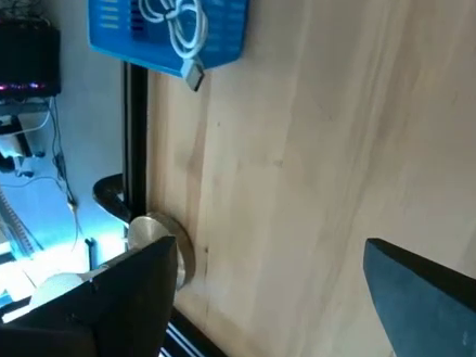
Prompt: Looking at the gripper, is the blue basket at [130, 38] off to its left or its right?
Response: I'm going with left.

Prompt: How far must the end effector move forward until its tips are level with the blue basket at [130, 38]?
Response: That'd be 26.8cm.

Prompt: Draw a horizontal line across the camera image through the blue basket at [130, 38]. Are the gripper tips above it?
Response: No.

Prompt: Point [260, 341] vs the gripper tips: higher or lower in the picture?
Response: In the picture, point [260, 341] appears lower than the gripper tips.

